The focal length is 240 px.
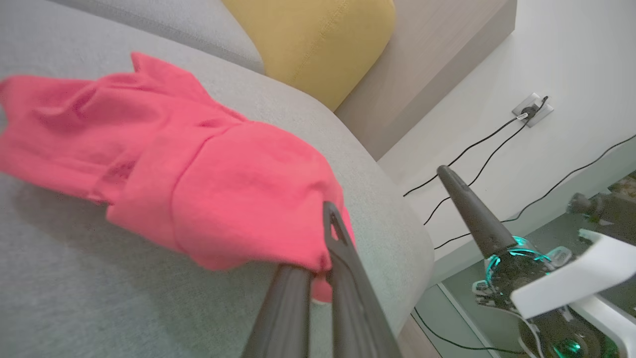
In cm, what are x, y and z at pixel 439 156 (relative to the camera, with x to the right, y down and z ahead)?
(49.3, -13.8, 98.1)

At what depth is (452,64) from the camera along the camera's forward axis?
78.0 centimetres

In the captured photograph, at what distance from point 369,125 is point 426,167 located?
324mm

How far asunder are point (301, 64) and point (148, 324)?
71.3cm

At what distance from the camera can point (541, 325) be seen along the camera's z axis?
162 mm

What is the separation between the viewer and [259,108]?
363mm

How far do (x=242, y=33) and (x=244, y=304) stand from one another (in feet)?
2.52

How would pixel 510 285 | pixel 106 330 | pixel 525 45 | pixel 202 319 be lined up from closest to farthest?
pixel 106 330 → pixel 202 319 → pixel 510 285 → pixel 525 45

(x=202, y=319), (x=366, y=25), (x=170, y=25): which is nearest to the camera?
(x=202, y=319)

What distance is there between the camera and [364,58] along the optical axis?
0.79 metres

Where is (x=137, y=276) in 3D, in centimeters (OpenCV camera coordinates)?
(-9.9, 4.7, 13.0)

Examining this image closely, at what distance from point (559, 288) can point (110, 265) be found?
260 mm

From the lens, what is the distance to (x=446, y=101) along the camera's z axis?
3.151ft

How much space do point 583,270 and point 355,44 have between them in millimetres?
770

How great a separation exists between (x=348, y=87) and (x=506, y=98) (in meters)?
0.58

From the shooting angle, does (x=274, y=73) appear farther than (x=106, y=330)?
Yes

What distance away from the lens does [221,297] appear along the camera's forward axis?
0.16 meters

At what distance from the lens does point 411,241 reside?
0.42 m

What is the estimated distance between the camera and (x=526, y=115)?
2.707 ft

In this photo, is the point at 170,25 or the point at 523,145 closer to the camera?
the point at 170,25

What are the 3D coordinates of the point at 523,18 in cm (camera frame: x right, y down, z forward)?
(72.9, -60.9, 81.1)

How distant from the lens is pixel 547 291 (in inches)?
5.77

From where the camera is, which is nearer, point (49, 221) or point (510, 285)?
point (49, 221)
